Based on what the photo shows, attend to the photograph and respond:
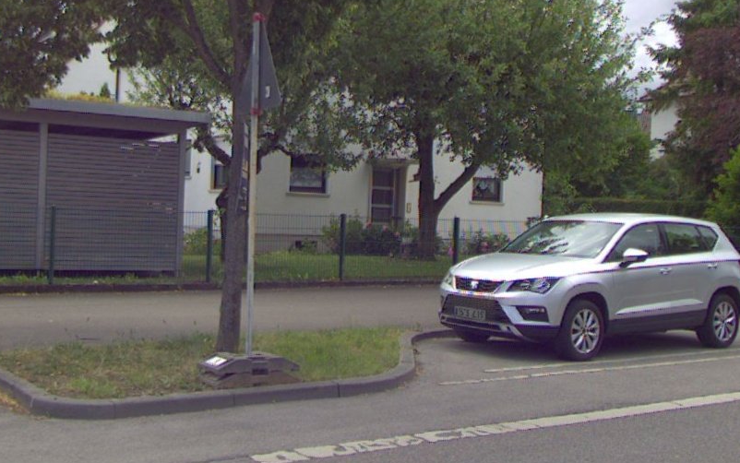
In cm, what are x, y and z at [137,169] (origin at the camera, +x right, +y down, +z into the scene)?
(-383, -98, 1459)

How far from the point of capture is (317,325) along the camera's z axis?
10.6 meters

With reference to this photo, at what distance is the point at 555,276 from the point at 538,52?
31.4 ft

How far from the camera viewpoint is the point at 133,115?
47.6 feet

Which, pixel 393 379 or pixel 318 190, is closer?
pixel 393 379

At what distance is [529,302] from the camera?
10.3 m

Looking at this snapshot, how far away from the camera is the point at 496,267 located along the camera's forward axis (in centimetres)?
1054

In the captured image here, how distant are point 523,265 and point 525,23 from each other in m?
9.27

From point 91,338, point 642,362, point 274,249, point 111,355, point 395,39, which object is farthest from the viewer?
point 274,249

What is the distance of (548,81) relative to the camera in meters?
18.1

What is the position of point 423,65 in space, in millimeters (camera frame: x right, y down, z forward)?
(925, -2926, 16952)

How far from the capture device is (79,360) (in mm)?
7671

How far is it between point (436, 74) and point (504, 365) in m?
8.26

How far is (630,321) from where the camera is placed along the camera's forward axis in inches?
439

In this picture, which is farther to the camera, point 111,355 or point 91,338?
point 91,338

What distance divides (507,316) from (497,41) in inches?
336

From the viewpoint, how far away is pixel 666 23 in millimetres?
33757

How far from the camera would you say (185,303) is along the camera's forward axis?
38.1 ft

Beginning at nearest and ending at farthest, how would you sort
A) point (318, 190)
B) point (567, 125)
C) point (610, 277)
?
point (610, 277) → point (567, 125) → point (318, 190)

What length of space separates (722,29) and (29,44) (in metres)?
26.3

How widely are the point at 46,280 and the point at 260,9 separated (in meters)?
5.87

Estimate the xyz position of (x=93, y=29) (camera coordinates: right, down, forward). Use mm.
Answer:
(-2991, -2108, 9498)

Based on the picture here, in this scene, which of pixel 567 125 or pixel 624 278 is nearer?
pixel 624 278
